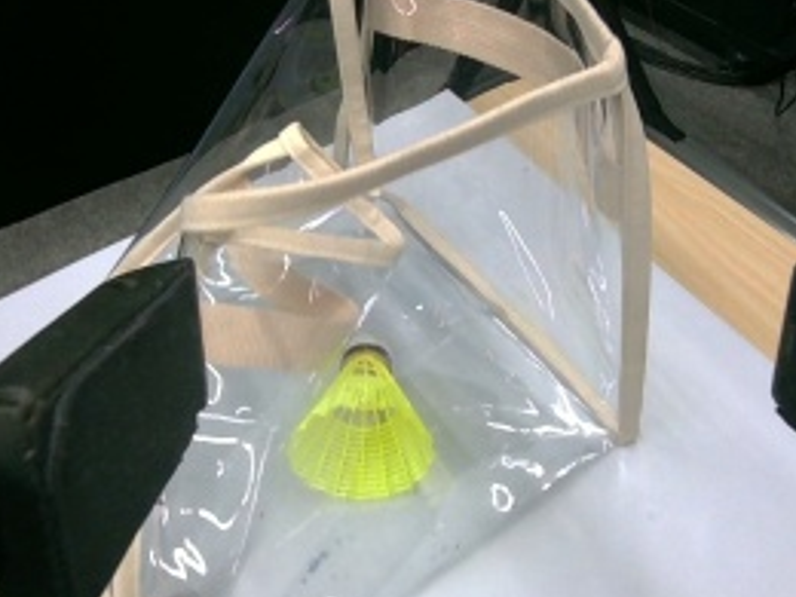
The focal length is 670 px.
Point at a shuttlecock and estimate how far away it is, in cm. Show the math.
Location: (365, 433)
Endpoints: (315, 398), (426, 474)
Size in pixels = √((426 - 315)² + (474 - 398)²) = 135 px
Real size ≈ 6.3 cm
Depth = focal length × real size / size in pixels = 670 × 6.3 / 135 = 31.3 cm
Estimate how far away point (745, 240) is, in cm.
43.0
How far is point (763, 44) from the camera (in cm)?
146.3
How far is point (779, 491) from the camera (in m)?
0.31
